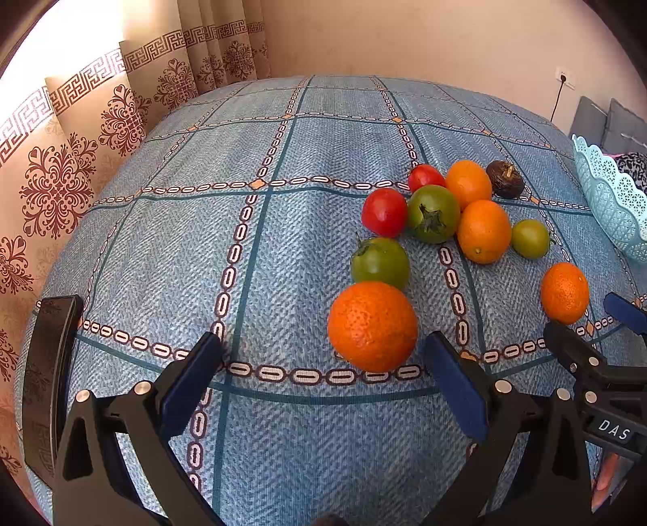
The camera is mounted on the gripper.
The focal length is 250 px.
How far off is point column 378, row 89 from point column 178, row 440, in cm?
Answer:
46.0 cm
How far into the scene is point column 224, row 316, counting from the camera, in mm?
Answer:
120 mm
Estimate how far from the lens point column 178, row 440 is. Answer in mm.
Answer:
82 mm
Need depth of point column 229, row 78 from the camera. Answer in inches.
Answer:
22.7 in
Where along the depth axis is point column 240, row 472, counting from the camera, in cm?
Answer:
7.6 cm
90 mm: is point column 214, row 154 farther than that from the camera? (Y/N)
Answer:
Y
